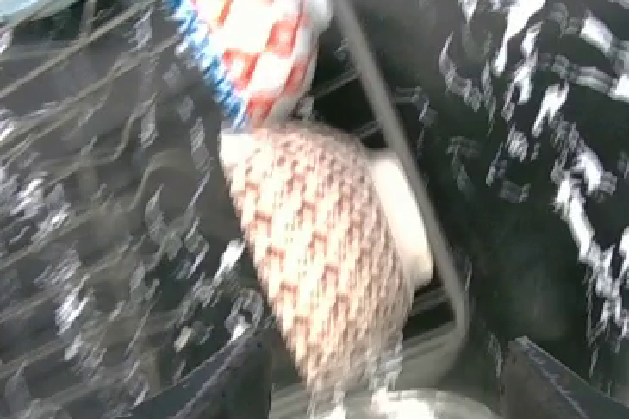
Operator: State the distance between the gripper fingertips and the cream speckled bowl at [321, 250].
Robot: about 3.6 inches
